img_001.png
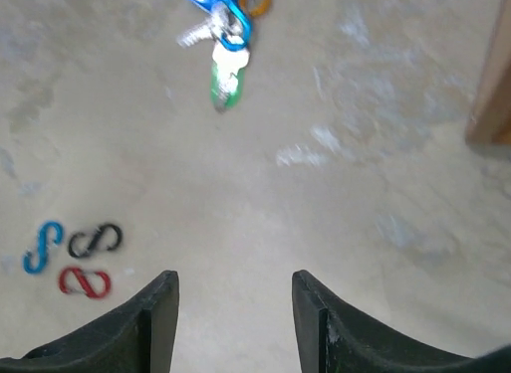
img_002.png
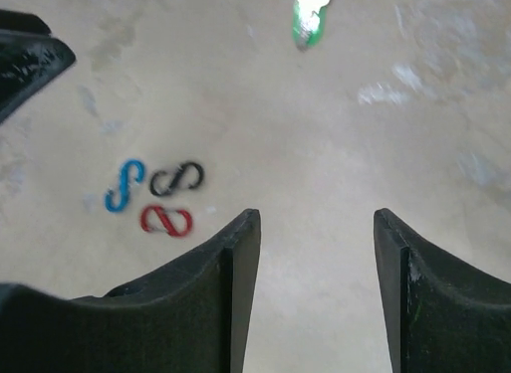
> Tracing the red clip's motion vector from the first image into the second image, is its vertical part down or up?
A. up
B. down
A. up
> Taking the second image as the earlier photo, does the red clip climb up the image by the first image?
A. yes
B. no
B. no
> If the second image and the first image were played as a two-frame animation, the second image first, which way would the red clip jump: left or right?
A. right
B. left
B. left
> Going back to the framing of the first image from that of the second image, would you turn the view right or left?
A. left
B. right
B. right
